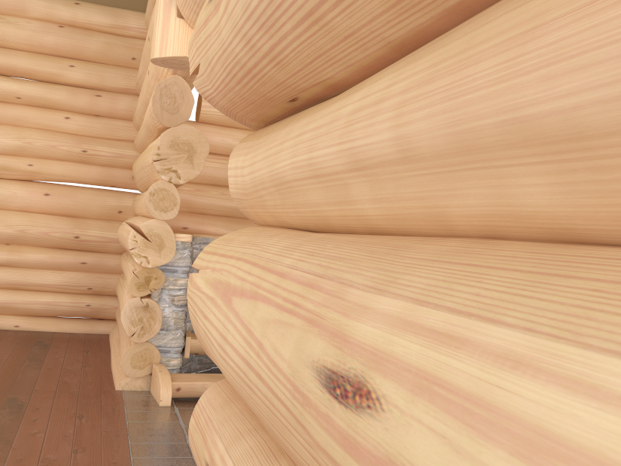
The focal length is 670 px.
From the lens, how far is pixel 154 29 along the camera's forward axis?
4104mm

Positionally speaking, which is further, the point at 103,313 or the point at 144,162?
the point at 103,313

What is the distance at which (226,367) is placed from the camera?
1.37 metres

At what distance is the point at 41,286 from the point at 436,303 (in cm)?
900

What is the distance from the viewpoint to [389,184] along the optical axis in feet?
3.38

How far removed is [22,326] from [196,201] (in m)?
3.21

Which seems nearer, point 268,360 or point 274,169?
point 268,360

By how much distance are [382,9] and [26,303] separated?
28.5 feet

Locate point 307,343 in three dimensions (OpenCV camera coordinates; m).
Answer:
(0.00, 0.15, 0.89)

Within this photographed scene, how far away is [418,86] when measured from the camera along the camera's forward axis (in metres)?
0.91

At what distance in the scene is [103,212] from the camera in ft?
29.7

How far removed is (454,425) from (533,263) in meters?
0.19

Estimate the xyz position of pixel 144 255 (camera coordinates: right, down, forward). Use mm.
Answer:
(-1540, 210, 6174)

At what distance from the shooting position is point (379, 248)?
3.17ft

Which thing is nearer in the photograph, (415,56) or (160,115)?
(415,56)

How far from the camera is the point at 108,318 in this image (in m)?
9.12

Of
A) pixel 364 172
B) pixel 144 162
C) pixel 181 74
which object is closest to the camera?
pixel 364 172

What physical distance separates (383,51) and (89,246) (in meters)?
8.38

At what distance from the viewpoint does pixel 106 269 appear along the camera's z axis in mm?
9079

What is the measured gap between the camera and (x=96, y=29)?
29.3ft

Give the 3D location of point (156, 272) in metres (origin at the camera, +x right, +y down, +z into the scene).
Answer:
(-1.44, 0.37, 6.25)

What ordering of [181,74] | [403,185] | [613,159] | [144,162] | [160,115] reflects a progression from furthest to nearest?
[144,162] > [160,115] > [181,74] > [403,185] > [613,159]

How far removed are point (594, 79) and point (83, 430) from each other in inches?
198
